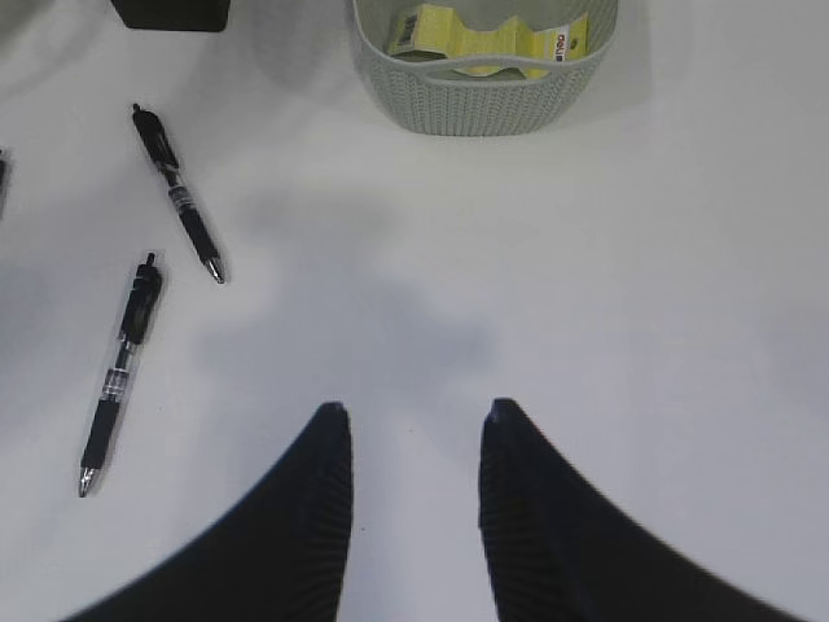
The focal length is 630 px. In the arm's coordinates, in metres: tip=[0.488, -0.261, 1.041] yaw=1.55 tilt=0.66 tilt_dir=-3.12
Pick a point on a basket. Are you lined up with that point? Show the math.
Basket: at (430, 97)
Where the gripper would land if lowered vertically: (416, 429)
Gap right in the picture ≈ 0.010 m
Gap up in the picture ≈ 0.192 m
Picture right, in the arm's axes = (cos(yaw), sin(yaw)) = (cos(1.55), sin(1.55)) = (0.021, 1.000)
Picture up, in the arm's axes = (-sin(yaw), cos(yaw)) = (-1.000, 0.021)
Move = gap right · picture right + gap up · picture up = 0.010 · (0.021, 1.000) + 0.192 · (-1.000, 0.021) = (-0.192, 0.014) m
New position = tip + move = (0.488, -0.261) + (-0.192, 0.014) = (0.296, -0.247) m
Length of the move = √((-0.192)² + 0.014²) = 0.193 m
Lined up (within 0.02 m)? 0.193 ≥ 0.02, so no
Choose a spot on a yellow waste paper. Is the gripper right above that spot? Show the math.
Yellow waste paper: at (430, 31)
Where the gripper would land if lowered vertically: (416, 429)
Gap right in the picture ≈ 0.011 m
Gap up in the picture ≈ 0.266 m
Picture right, in the arm's axes = (cos(yaw), sin(yaw)) = (cos(1.55), sin(1.55)) = (0.021, 1.000)
Picture up, in the arm's axes = (-sin(yaw), cos(yaw)) = (-1.000, 0.021)
Move = gap right · picture right + gap up · picture up = 0.011 · (0.021, 1.000) + 0.266 · (-1.000, 0.021) = (-0.266, 0.017) m
New position = tip + move = (0.488, -0.261) + (-0.266, 0.017) = (0.222, -0.244) m
Length of the move = √((-0.266)² + 0.017²) = 0.267 m
Lined up (within 0.02 m)? 0.267 ≥ 0.02, so no
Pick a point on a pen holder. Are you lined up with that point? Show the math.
Pen holder: at (202, 20)
Where the gripper would land if lowered vertically: (416, 429)
Gap right in the picture ≈ -0.150 m
Gap up in the picture ≈ 0.286 m
Picture right, in the arm's axes = (cos(yaw), sin(yaw)) = (cos(1.55), sin(1.55)) = (0.021, 1.000)
Picture up, in the arm's axes = (-sin(yaw), cos(yaw)) = (-1.000, 0.021)
Move = gap right · picture right + gap up · picture up = -0.150 · (0.021, 1.000) + 0.286 · (-1.000, 0.021) = (-0.289, -0.144) m
New position = tip + move = (0.488, -0.261) + (-0.289, -0.144) = (0.199, -0.405) m
Length of the move = √((-0.289)² + (-0.144)²) = 0.323 m
Lined up (within 0.02 m)? 0.323 ≥ 0.02, so no
